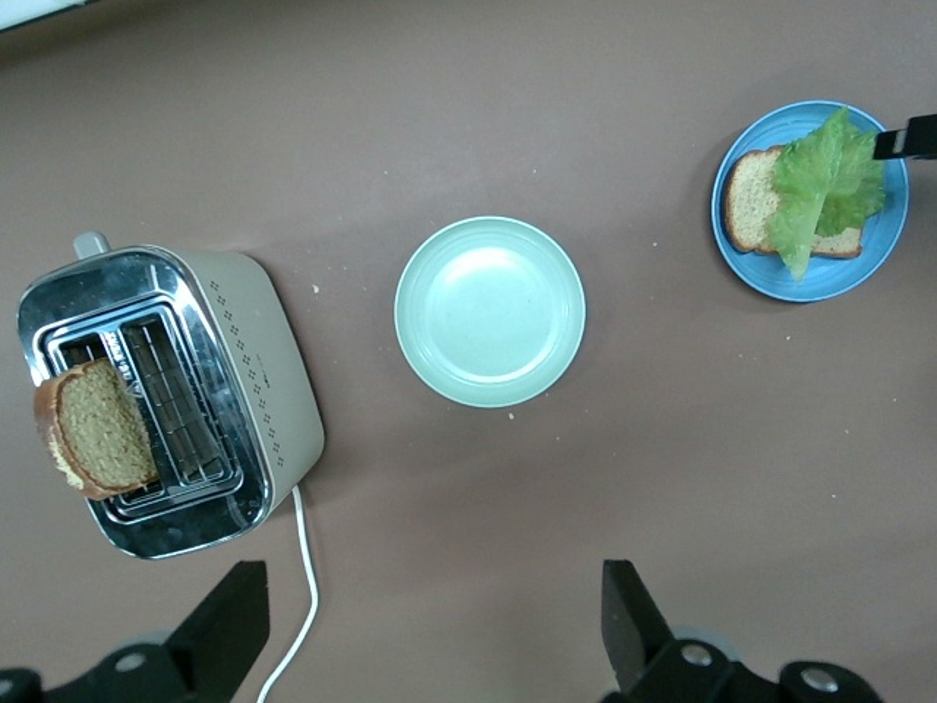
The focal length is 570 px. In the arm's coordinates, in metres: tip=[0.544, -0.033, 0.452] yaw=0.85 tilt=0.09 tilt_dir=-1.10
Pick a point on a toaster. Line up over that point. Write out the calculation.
Toaster: at (265, 384)
Where the gripper would land: (477, 343)
Offset right in the picture ≈ -0.184 m
Offset up in the picture ≈ -0.015 m
Picture right, in the arm's axes = (cos(yaw), sin(yaw)) = (cos(0.85), sin(0.85)) = (0.660, 0.751)
Picture up, in the arm's axes = (-sin(yaw), cos(yaw)) = (-0.751, 0.660)
Move = offset right * picture right + offset up * picture up = -0.184 * (0.660, 0.751) + (-0.015) * (-0.751, 0.660) = (-0.110, -0.148) m
Target = tip + move = (0.544, -0.033) + (-0.110, -0.148) = (0.434, -0.181) m
Distance to move = sqrt((-0.110)^2 + (-0.148)^2) = 0.184 m
Lined up already (within 0.02 m)? 0.184 >= 0.02, so no
